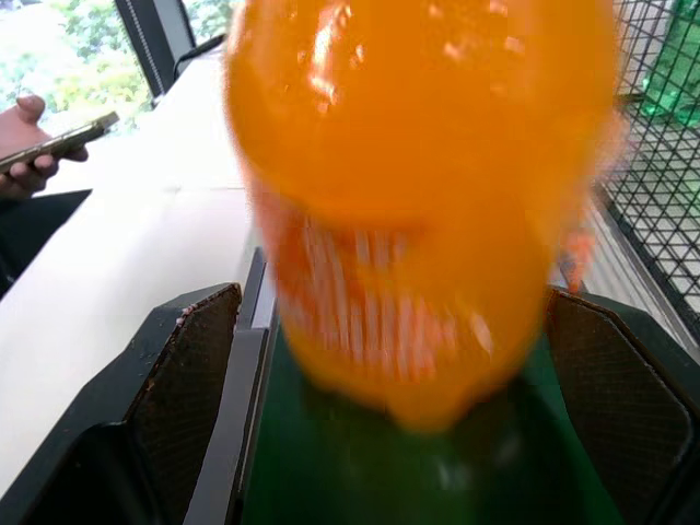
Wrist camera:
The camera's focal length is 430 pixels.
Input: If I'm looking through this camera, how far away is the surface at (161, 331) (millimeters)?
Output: 70
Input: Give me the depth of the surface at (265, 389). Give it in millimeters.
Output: 99
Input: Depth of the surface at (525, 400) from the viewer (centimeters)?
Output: 8.9
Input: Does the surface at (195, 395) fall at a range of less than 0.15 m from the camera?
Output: yes
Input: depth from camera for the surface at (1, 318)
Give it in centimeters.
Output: 24.2
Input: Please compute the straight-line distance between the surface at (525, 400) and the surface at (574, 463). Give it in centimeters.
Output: 1.4
